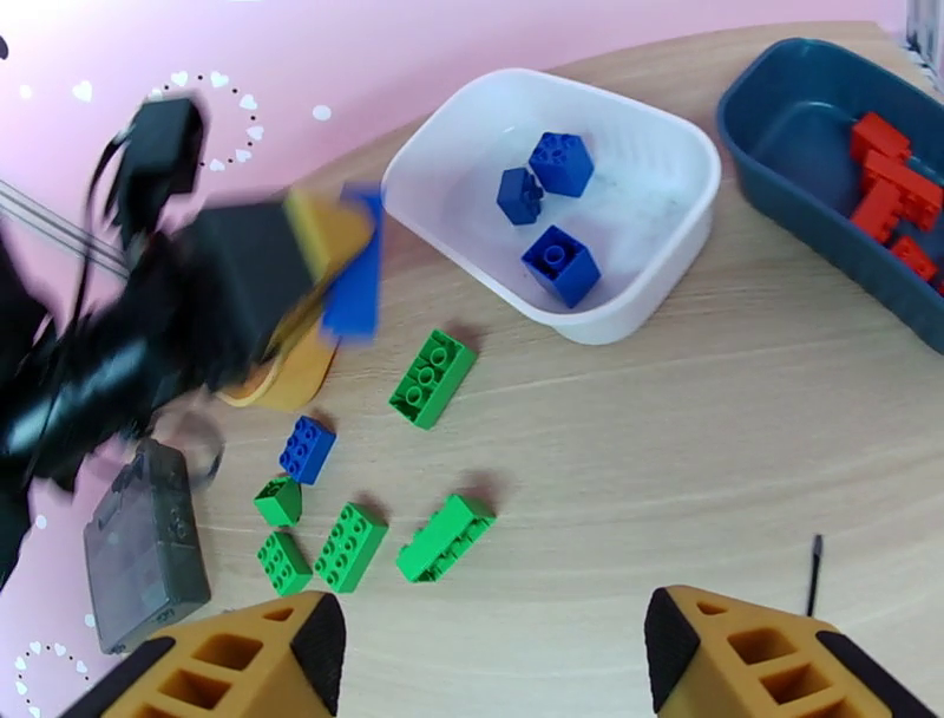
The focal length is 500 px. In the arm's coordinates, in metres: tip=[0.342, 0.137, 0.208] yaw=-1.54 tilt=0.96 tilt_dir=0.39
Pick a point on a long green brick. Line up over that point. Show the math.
Long green brick: at (464, 520)
Going straight down, the gripper lands at: (647, 580)
Error right in the picture ~ -0.102 m
Error up in the picture ~ 0.041 m
Picture right, in the arm's axes = (cos(yaw), sin(yaw)) = (cos(-1.54), sin(-1.54)) = (0.031, -1.000)
Picture up, in the arm's axes = (-sin(yaw), cos(yaw)) = (1.000, 0.031)
Move = error right * picture right + error up * picture up = -0.102 * (0.031, -1.000) + 0.041 * (1.000, 0.031) = (0.038, 0.103) m
New position = tip + move = (0.342, 0.137) + (0.038, 0.103) = (0.380, 0.240) m
Distance to move = sqrt(0.038**2 + 0.103**2) = 0.110 m
Lined up to begin with (within 0.02 m)? 0.110 >= 0.02, so no
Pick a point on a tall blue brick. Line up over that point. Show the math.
Tall blue brick: at (309, 444)
Going straight down, the gripper lands at: (647, 580)
Error right in the picture ~ -0.251 m
Error up in the picture ~ 0.106 m
Picture right, in the arm's axes = (cos(yaw), sin(yaw)) = (cos(-1.54), sin(-1.54)) = (0.031, -1.000)
Picture up, in the arm's axes = (-sin(yaw), cos(yaw)) = (1.000, 0.031)
Move = error right * picture right + error up * picture up = -0.251 * (0.031, -1.000) + 0.106 * (1.000, 0.031) = (0.098, 0.254) m
New position = tip + move = (0.342, 0.137) + (0.098, 0.254) = (0.440, 0.391) m
Distance to move = sqrt(0.098**2 + 0.254**2) = 0.272 m
Lined up to begin with (within 0.02 m)? 0.272 >= 0.02, so no
